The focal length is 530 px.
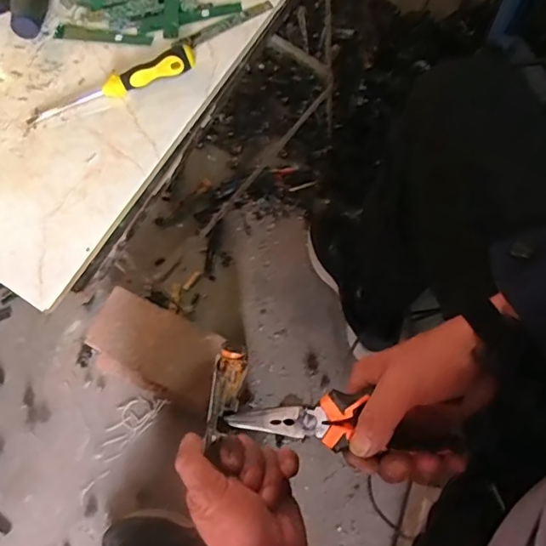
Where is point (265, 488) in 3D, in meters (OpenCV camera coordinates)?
(-0.005, 0.148, 0.361)

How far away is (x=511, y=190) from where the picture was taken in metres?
0.39

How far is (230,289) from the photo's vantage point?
2.817ft

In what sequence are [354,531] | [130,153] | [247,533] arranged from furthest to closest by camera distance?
[354,531]
[130,153]
[247,533]

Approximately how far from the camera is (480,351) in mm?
335

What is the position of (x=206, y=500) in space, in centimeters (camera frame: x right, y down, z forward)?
(-4.4, 15.0, 34.7)

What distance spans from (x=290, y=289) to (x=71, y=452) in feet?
1.38

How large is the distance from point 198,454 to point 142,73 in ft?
1.04

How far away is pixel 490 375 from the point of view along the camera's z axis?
341 millimetres

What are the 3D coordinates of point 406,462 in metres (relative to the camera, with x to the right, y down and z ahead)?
(0.087, 0.124, 0.343)

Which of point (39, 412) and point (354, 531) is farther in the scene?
point (39, 412)

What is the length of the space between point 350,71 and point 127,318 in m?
0.54

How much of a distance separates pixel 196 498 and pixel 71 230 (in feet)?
0.76

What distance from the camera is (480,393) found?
34.8cm

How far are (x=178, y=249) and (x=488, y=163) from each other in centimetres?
58.9

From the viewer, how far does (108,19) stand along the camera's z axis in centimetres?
48.9

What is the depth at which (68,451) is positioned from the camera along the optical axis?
2.637 ft

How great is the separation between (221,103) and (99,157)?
0.12 meters

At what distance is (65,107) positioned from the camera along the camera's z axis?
18.50 inches

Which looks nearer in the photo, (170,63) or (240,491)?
(240,491)

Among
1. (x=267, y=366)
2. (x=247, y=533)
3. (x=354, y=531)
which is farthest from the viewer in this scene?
(x=267, y=366)

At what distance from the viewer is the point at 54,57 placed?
0.49m

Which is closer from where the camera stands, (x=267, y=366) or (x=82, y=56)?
(x=82, y=56)
